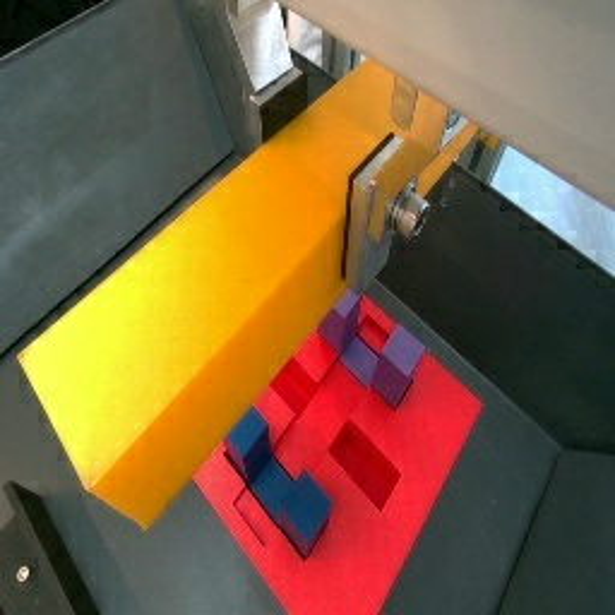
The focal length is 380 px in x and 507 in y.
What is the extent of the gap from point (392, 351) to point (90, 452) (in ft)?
0.937

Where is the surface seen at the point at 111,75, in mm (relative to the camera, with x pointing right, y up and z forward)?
(-256, 235, 502)

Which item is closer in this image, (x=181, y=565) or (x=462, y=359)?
(x=181, y=565)

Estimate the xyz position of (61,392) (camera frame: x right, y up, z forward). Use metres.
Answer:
(-0.057, -0.015, 0.088)

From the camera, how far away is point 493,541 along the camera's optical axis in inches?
14.69

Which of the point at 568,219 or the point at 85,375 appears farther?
the point at 568,219

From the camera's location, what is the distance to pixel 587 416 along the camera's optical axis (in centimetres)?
37.4

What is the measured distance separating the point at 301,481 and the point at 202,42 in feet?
1.631

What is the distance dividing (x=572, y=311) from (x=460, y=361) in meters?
0.136

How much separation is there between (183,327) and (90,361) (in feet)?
0.075

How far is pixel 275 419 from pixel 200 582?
0.136 metres

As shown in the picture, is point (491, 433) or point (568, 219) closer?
point (491, 433)

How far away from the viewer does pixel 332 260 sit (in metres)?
0.125

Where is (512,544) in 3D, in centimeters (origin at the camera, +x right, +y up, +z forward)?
(21.3, -17.8, 37.2)

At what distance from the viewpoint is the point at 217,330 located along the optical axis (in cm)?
9.7

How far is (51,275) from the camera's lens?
475 millimetres

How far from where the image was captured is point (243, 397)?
0.117 m

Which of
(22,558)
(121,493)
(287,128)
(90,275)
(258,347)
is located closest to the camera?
(121,493)

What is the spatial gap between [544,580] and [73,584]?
1.366ft

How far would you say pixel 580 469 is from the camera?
1.213 ft

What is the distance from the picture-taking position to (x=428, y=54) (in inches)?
2.40

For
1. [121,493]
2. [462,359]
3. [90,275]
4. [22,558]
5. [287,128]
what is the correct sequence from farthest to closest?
[90,275], [462,359], [22,558], [287,128], [121,493]

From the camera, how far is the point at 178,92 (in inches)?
21.74
